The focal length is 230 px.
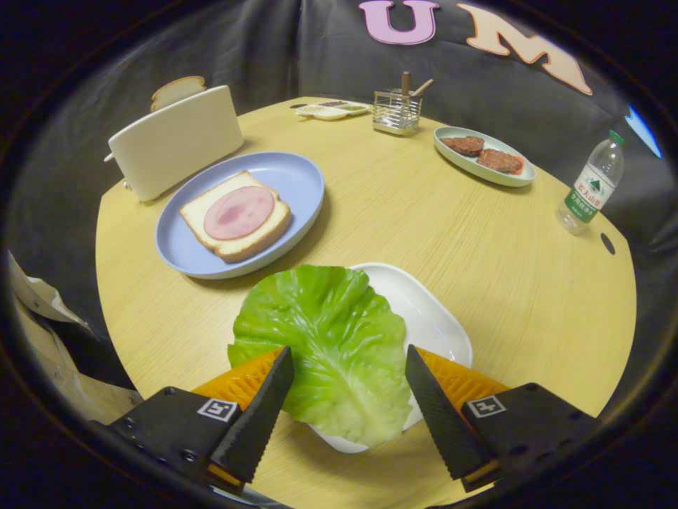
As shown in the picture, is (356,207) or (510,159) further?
(510,159)

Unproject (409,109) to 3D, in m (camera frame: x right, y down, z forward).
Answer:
(0.120, -0.300, 0.324)

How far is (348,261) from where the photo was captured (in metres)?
0.216

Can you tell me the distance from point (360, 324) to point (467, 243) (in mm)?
158

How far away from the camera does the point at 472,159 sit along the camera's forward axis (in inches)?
12.89

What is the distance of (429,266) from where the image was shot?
209 millimetres

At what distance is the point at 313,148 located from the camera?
1.187ft

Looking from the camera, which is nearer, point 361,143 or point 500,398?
point 500,398

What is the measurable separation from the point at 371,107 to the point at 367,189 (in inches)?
17.62

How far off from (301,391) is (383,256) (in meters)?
0.153

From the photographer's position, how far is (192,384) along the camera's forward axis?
0.138m

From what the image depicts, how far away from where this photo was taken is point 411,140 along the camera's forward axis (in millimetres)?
374

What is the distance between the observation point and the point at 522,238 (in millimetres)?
223

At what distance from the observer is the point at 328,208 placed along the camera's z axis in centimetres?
26.3

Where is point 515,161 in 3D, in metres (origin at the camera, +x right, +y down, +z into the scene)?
(0.317, -0.201, 0.298)

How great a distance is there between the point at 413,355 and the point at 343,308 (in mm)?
60

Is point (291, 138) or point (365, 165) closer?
point (365, 165)
